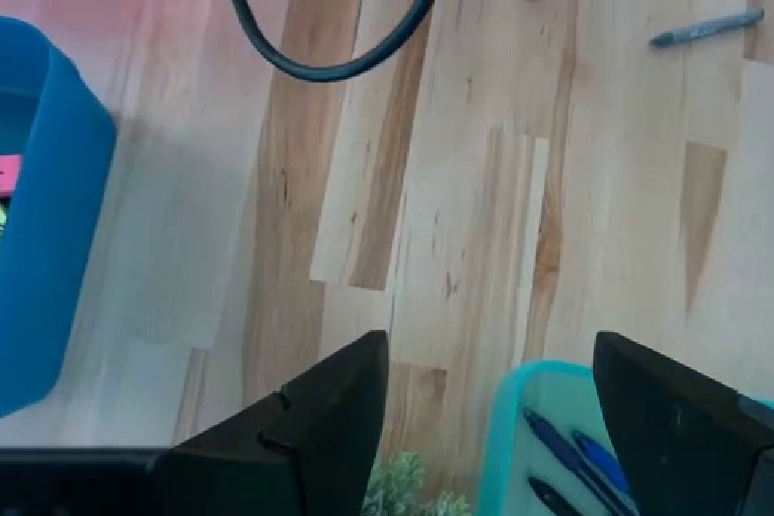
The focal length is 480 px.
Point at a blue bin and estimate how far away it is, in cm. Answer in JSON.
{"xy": [45, 121], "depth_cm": 20.9}
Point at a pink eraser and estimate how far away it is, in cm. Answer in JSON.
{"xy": [2, 177], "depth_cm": 25.0}
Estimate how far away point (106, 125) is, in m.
0.262
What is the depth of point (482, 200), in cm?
30.0
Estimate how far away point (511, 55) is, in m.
0.314
